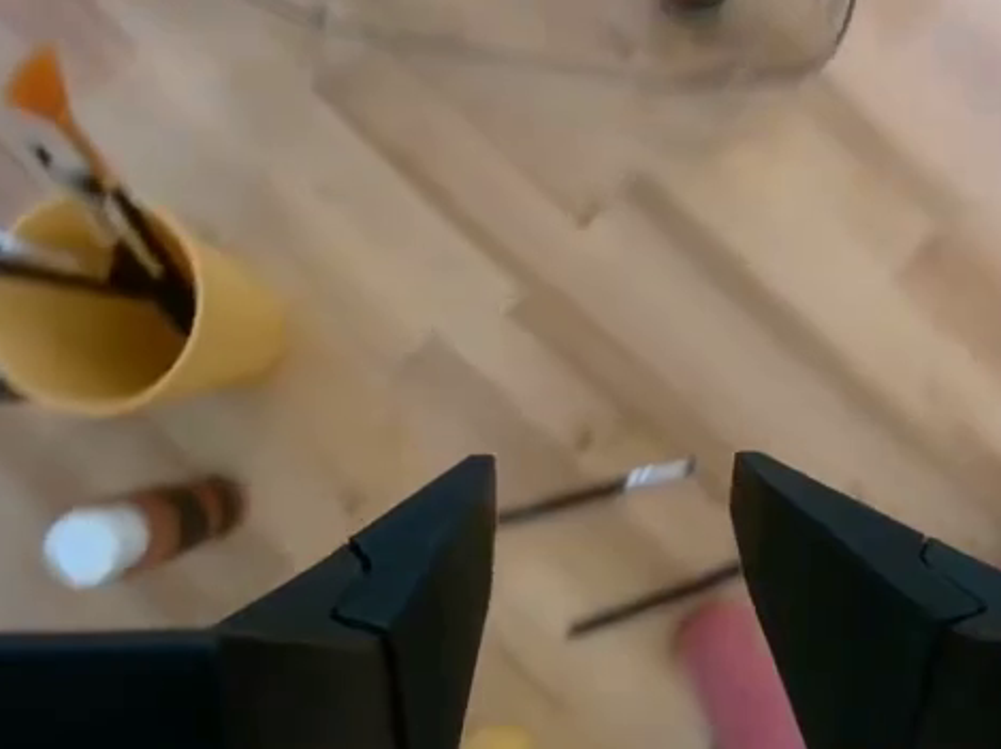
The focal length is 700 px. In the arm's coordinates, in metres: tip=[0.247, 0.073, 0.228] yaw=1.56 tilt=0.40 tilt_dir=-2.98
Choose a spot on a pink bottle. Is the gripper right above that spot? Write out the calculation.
Pink bottle: pixel (735, 658)
Where the gripper would land: (618, 424)
Gap right in the image ≈ 0.055 m
Gap up in the image ≈ -0.110 m
Image right, in the arm's axes = (cos(yaw), sin(yaw)) = (cos(1.56), sin(1.56)) = (0.011, 1.000)
Image up, in the arm's axes = (-sin(yaw), cos(yaw)) = (-1.000, 0.011)
Move = gap right × image right + gap up × image up = 0.055 × (0.011, 1.000) + (-0.110) × (-1.000, 0.011) = (0.111, 0.054) m
Target = tip + move = (0.247, 0.073) + (0.111, 0.054) = (0.358, 0.127) m
Distance to move = √(0.111² + 0.054²) = 0.123 m
Lined up (within 0.02 m)? 0.123 ≥ 0.02, so no
